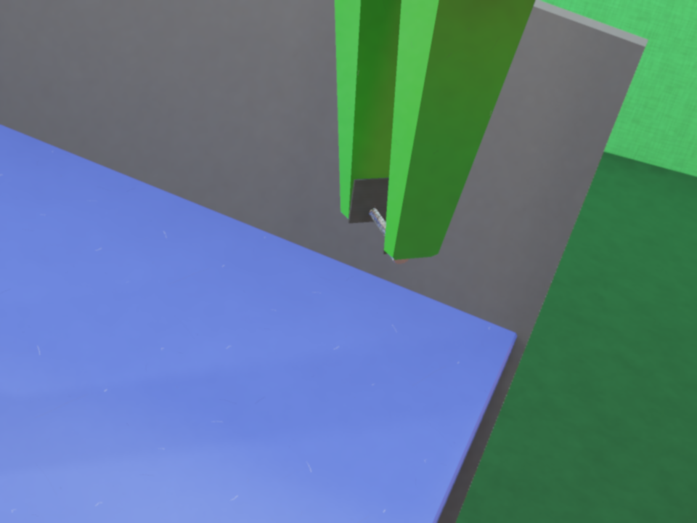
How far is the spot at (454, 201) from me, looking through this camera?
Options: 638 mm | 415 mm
415 mm

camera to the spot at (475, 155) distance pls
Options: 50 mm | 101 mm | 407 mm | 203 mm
407 mm

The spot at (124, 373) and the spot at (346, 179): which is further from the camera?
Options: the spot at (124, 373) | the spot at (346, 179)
the spot at (124, 373)

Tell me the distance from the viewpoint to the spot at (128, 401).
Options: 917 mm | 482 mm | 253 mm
917 mm

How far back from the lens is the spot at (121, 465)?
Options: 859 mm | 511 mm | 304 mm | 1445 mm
859 mm

